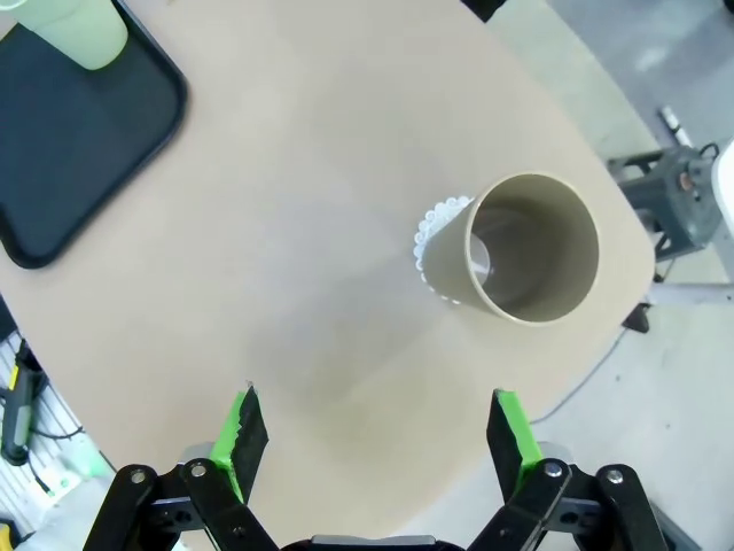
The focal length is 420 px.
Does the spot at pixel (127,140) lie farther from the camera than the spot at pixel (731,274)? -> no
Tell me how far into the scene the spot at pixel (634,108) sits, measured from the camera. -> Approximately 1.327 metres.
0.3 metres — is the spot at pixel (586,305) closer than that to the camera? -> no
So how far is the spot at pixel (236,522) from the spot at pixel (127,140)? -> The distance is about 0.388 metres.
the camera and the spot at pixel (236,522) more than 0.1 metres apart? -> no
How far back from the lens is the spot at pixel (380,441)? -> Its depth is about 0.368 metres.
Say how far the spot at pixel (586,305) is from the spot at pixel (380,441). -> I'd say 0.245 metres.
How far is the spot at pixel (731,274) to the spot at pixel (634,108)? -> Looks like 0.886 metres.
